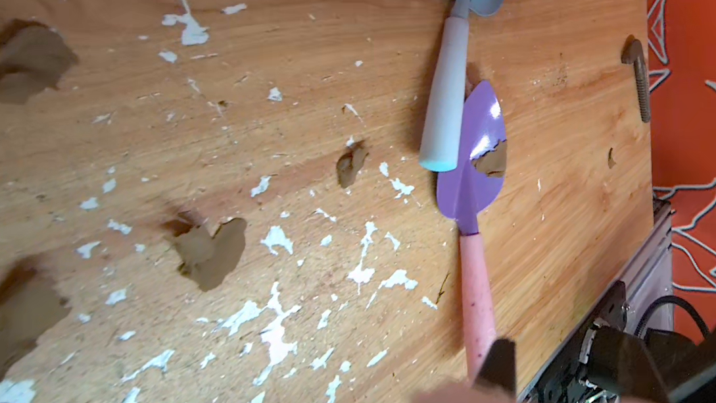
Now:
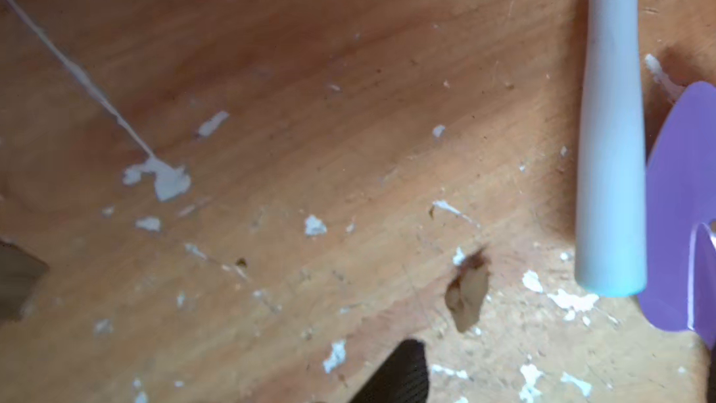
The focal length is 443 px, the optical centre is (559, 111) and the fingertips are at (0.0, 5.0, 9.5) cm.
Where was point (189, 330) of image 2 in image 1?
[168, 140]
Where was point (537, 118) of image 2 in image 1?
[407, 75]
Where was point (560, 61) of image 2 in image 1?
[424, 50]
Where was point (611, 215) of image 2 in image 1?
[446, 127]
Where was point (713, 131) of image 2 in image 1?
[487, 106]
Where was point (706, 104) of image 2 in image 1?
[487, 91]
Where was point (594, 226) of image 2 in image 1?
[437, 132]
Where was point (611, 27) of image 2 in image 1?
[457, 39]
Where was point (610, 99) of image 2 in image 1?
[453, 72]
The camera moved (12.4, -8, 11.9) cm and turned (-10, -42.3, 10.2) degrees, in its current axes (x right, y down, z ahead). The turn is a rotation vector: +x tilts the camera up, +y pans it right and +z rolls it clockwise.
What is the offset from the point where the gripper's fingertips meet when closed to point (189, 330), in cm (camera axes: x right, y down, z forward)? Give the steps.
In image 1: (168, 140)
Lens distortion: small
Corrected for the turn = (168, 140) rotated by (10, 42.3, -10.2) degrees = (567, 88)
Disparity in x = 567 - 189 = 378 px
Pixels from centre = 567 - 559 = 8 px
Depth = (focal length · move right - pixels from centre · move ahead) / disparity = (443 · 12.4 - 8 · 11.9) / 378 = (5493.2 - 95.2) / 378 = 5398 / 378 = 14.3 cm
Right of the camera ≈ -12.0 cm
Down from the camera ≈ 6.6 cm
Offset = (right, down, depth) - fingertips = (-12.0, 6.6, 14.3) - (0.0, 5.0, 9.5) = (-12.0, 1.6, 4.8) cm
Between the fingers? no
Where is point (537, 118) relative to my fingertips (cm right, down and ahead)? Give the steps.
In image 1: (407, 75)
Lens distortion: small
Corrected for the turn = (407, 75) rotated by (10, 42.3, -10.2) degrees = (738, -12)
Disparity in x = 738 - 537 = 201 px
Pixels from centre = 738 - 559 = 179 px
Depth = (focal length · move right - pixels from centre · move ahead) / disparity = (443 · 12.4 - 179 · 11.9) / 201 = (5493.2 - 2130.1) / 201 = 3363.1 / 201 = 16.7 cm
Right of the camera = (x - centre x) · depth / focal length = (537 - 559) · 16.7 / 443 = -0.8 cm
Down from the camera = (y - centre y) · depth / focal length = (118 - 111) · 16.7 / 443 = 0.3 cm
Offset = (right, down, depth) - fingertips = (-0.8, 0.3, 16.7) - (0.0, 5.0, 9.5) = (-0.8, -4.7, 7.2) cm
Between the fingers? no
